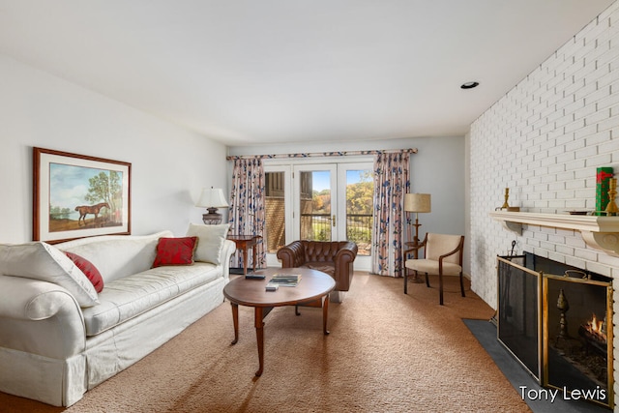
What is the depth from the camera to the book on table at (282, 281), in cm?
278.3
